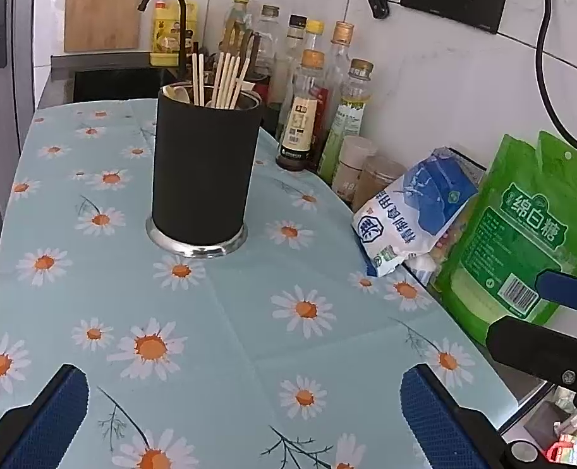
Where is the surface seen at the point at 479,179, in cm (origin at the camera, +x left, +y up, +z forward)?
(-21.7, 6.4, 40.2)

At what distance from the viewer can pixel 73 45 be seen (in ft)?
3.366

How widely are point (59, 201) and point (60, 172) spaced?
3.46 inches

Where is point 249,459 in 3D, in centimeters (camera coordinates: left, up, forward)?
(2.5, -15.8, 24.2)

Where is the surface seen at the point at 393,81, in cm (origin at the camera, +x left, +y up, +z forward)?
(-16.2, 23.2, 54.8)

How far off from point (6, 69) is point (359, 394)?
1384 mm

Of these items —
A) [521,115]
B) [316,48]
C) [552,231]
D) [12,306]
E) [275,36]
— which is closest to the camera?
[12,306]

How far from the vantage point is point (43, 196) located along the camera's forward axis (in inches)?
17.60

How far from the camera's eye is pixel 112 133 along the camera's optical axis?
0.644 m

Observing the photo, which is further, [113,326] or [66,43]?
[66,43]

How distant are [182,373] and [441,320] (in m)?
0.286

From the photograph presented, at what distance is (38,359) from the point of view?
0.259m

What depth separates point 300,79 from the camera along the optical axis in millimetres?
576

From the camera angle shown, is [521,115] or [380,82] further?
[380,82]

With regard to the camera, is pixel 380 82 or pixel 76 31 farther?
pixel 76 31

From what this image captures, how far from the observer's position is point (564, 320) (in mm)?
353

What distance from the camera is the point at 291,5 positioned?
29.39 inches

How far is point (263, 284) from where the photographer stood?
1.311 ft

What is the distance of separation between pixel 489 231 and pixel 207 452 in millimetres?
351

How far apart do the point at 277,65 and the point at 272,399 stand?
0.612 meters

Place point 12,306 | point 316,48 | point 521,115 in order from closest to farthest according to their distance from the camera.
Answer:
point 12,306, point 521,115, point 316,48

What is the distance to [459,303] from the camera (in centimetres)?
41.8

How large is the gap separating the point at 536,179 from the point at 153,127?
637mm
